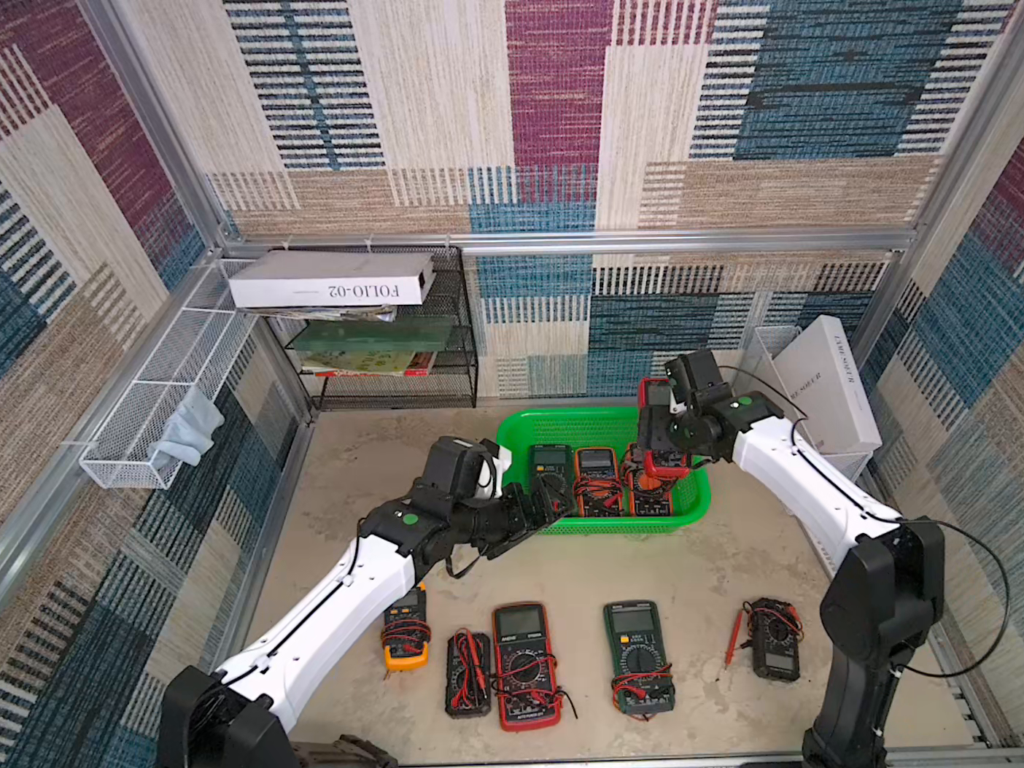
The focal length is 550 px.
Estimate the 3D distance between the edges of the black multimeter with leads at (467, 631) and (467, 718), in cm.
12.2
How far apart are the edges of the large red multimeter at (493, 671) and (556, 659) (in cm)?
9.6
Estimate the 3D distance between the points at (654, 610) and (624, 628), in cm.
5.9
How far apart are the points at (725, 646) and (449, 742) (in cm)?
44.8
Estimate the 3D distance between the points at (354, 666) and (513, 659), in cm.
25.4
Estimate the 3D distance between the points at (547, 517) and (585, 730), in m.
0.359
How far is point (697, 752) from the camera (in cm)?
79.1
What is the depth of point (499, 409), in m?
1.233
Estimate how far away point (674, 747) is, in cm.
79.5
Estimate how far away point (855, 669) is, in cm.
55.6
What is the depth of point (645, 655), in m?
0.850
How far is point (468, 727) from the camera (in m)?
0.813
